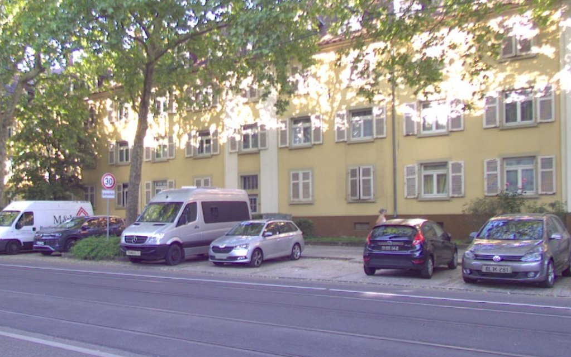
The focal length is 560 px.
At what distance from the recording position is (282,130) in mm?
31481

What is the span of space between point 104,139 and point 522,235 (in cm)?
3106

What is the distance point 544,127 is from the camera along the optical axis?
84.1ft

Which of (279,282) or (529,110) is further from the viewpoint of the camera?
(529,110)

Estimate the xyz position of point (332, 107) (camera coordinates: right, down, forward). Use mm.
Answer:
(2313, -3599, 30226)

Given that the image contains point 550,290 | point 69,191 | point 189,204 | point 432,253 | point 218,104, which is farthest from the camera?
point 69,191

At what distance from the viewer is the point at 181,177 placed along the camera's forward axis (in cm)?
3490

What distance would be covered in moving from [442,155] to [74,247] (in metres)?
17.1

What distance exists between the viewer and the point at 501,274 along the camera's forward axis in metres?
13.0

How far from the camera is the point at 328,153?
30203 mm

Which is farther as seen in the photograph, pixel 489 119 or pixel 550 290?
pixel 489 119

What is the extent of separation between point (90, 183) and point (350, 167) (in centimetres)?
1981

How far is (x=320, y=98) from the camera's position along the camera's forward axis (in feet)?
100

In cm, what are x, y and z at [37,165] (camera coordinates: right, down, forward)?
(-1762, -99, 3755)

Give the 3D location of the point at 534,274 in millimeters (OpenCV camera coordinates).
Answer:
(5128, 1983, 12697)

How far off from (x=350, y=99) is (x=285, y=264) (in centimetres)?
1316

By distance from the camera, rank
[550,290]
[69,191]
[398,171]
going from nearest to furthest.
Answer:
[550,290] → [398,171] → [69,191]

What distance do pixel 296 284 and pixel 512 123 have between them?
56.4ft

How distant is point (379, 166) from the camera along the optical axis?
1136 inches

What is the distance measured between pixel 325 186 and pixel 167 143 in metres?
11.3

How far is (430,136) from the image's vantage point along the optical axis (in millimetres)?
27746

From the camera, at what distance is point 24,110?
34226 millimetres

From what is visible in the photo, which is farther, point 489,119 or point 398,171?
point 398,171
